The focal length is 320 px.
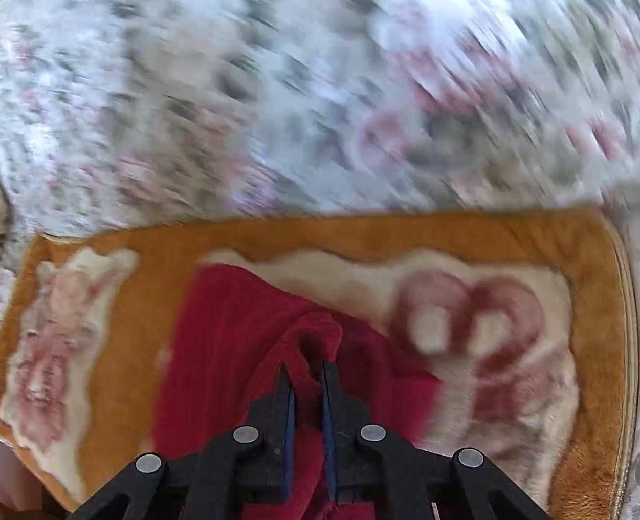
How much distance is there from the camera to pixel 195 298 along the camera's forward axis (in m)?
0.230

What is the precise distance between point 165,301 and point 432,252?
11.72 inches

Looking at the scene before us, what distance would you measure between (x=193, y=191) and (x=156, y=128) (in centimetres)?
9.1

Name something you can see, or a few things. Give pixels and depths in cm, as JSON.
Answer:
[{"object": "red garment", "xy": [225, 354], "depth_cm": 18.2}, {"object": "floral bedspread", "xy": [298, 81], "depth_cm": 24.3}]

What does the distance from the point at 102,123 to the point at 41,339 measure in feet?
1.278

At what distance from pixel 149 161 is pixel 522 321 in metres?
0.417

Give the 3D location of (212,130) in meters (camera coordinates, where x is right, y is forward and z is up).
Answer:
(-0.106, 0.290, 0.134)

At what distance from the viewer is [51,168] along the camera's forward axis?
0.380 metres

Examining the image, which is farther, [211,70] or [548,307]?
[211,70]

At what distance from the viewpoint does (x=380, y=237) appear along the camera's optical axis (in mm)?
302

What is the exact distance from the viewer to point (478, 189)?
261 millimetres

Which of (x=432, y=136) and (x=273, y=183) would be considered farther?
(x=273, y=183)

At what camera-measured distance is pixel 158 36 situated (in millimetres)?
232

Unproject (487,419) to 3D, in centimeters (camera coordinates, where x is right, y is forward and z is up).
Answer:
(12.5, 18.6, -11.2)

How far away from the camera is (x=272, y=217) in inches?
14.10

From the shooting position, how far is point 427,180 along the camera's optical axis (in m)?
0.273

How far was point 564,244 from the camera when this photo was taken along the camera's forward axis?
223 mm

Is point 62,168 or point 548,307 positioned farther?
point 62,168
